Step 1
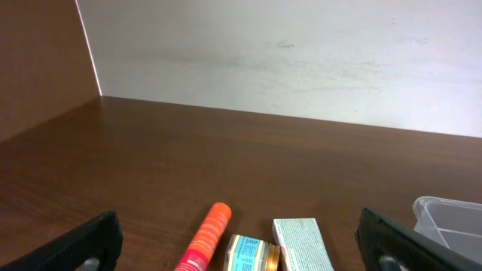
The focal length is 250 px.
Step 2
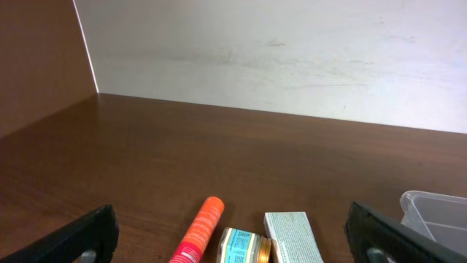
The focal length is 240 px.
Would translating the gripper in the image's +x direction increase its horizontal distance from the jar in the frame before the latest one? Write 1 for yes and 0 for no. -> 0
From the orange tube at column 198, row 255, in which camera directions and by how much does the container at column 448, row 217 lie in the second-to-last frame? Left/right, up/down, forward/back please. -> 28.1 centimetres right, then 2.6 centimetres up, then 3.3 centimetres forward
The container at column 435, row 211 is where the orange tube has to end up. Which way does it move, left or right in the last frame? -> right
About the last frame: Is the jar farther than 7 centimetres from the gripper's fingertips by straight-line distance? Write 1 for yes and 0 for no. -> 1
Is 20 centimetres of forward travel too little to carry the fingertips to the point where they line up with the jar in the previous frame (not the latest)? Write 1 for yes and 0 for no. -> 0
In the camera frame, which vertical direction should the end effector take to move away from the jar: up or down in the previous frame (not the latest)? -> up
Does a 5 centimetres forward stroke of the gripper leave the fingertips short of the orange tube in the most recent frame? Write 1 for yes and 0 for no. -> 1
